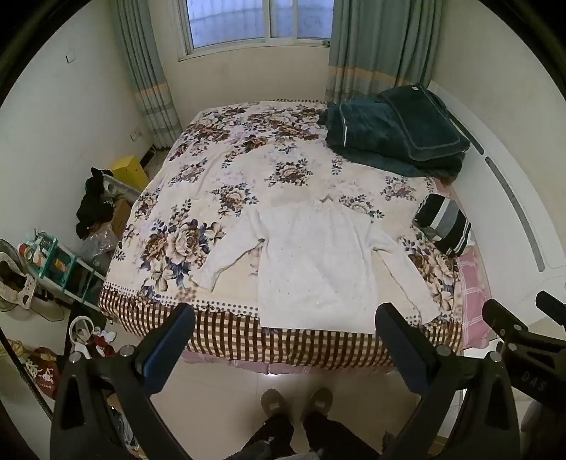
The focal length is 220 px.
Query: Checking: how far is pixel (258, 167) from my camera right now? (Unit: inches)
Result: Its depth is about 42.4 inches.
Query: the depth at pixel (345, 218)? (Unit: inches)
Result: 34.8 inches or so.
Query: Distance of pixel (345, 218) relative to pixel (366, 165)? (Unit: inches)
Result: Close to 16.4 inches.
